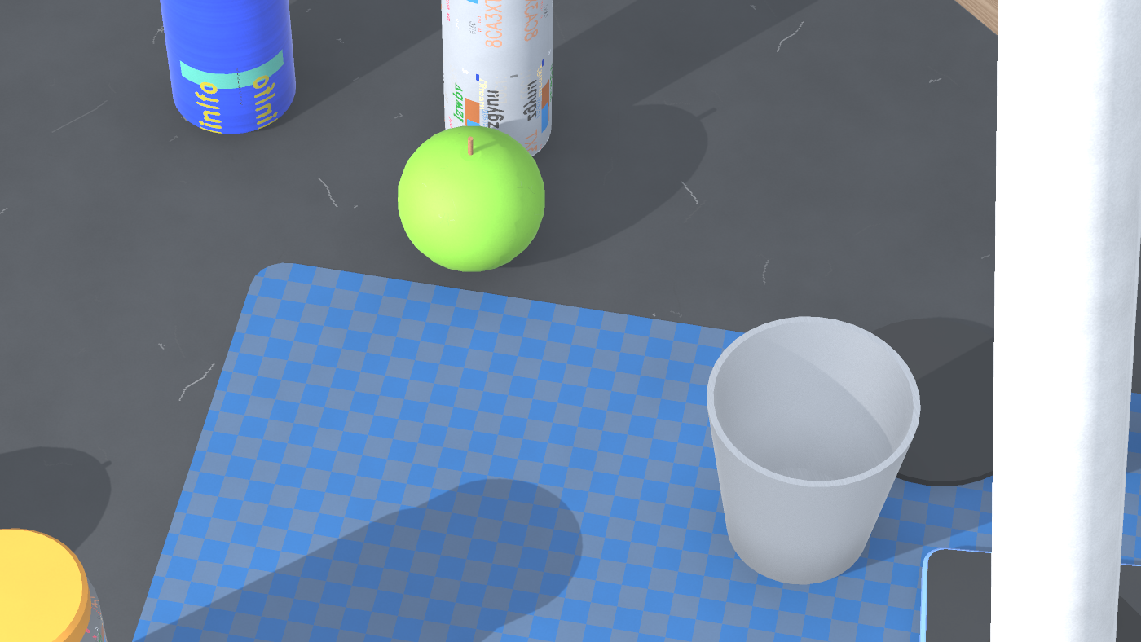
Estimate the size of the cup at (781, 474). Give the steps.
Physical span ≈ 11.6 cm
Opposite edges: (743, 560), (848, 323)
Span in pixels = √((848 - 743)² + (560 - 323)²) = 259 px
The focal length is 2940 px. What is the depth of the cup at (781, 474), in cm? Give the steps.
Distance = focal length × physical span / span in pixels = 2940 × 11.6 / 259 = 131.7 cm
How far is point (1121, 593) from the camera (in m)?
1.293
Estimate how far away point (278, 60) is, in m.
1.438
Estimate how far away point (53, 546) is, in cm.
115.4
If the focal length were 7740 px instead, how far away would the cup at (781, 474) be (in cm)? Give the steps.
Distance = focal length × physical span / span in pixels = 7740 × 11.6 / 259 = 346.7 cm
